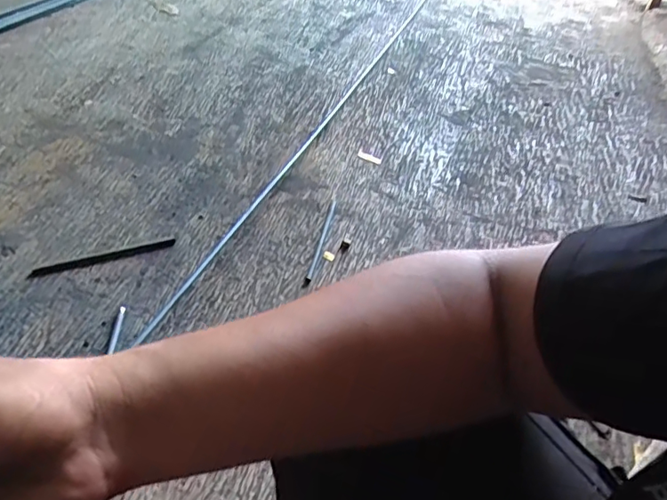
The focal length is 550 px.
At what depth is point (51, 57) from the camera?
157.6 cm

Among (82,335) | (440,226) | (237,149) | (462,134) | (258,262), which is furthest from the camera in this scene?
(462,134)

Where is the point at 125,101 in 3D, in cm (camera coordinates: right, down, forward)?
(-54.6, -39.0, 141.8)

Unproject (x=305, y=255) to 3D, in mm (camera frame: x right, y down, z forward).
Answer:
(-55, 11, 1059)

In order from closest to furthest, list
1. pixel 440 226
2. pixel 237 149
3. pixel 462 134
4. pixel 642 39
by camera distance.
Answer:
pixel 440 226, pixel 237 149, pixel 462 134, pixel 642 39

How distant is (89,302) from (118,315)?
0.064m

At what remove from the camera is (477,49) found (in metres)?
1.871

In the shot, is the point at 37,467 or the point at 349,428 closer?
the point at 37,467

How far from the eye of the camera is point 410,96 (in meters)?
1.594

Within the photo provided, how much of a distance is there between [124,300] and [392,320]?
0.760 m

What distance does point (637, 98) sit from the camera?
5.731ft

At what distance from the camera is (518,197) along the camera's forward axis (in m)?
1.263

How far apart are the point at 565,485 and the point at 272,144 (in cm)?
109.4

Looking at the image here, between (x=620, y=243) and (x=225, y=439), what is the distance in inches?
8.22

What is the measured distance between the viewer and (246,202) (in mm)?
1153

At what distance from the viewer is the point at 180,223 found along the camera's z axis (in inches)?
43.09

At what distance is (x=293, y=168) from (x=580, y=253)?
1024 mm

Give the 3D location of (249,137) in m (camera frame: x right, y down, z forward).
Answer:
(-0.207, -0.277, 1.337)

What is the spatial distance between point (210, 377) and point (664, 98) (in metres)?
1.909

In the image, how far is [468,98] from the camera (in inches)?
63.07

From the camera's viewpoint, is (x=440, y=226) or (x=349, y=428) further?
(x=440, y=226)

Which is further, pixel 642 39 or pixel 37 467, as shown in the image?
pixel 642 39

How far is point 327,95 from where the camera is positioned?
1533 mm
